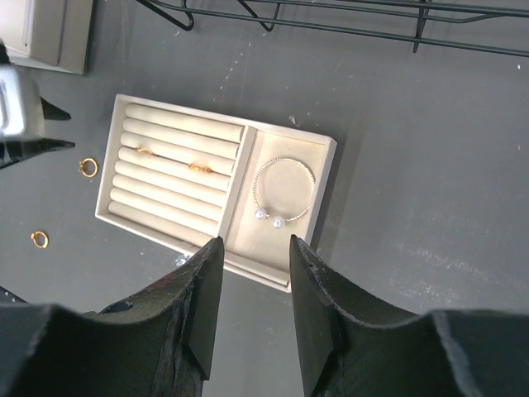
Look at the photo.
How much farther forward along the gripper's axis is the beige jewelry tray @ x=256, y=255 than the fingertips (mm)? Something like 77 mm.
